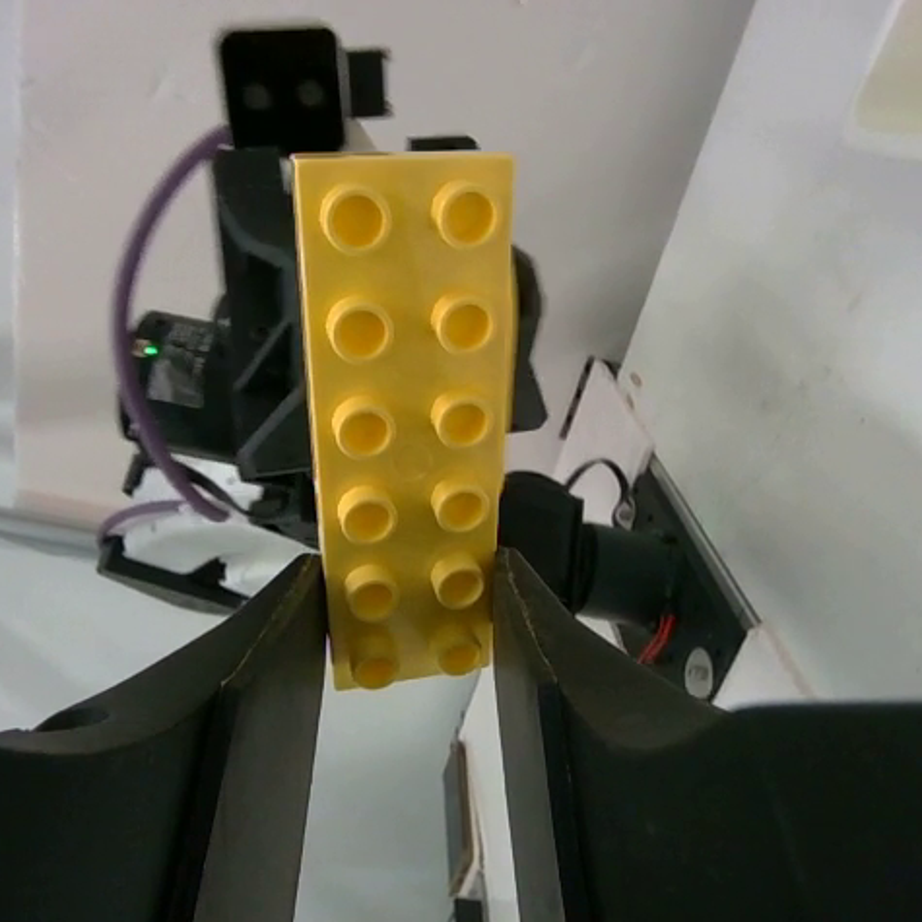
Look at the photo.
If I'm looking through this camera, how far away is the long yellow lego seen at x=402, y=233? 11.2 cm
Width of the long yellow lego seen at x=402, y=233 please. 3.2 cm
